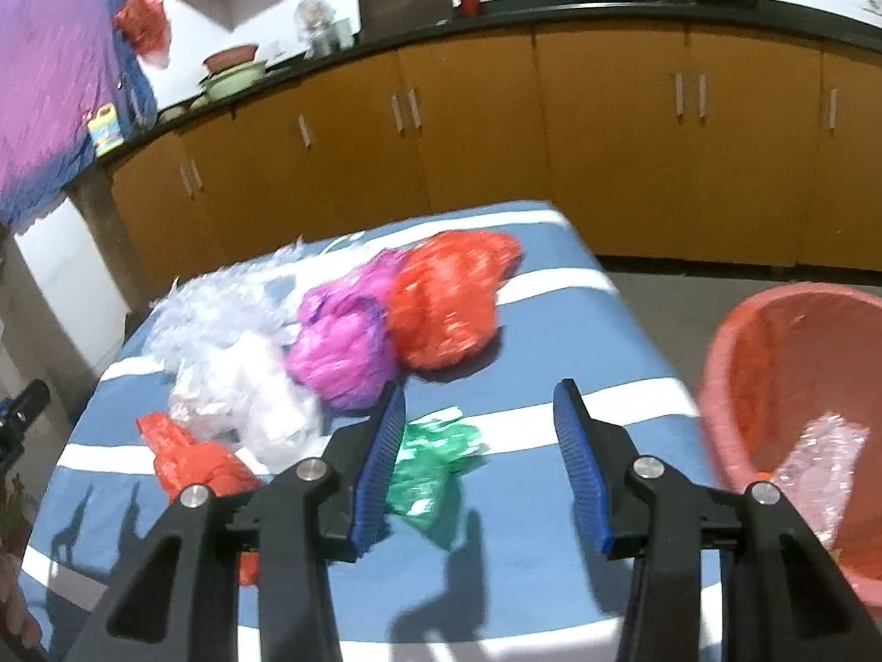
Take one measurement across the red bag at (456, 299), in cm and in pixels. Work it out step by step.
True size ≈ 7.0 cm
Edge pixels: (395, 279), (495, 312)
Size in the image = √((495 - 395)² + (312 - 279)²) = 105 px
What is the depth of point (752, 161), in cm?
83.1
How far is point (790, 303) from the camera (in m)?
0.26
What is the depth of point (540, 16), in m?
0.80
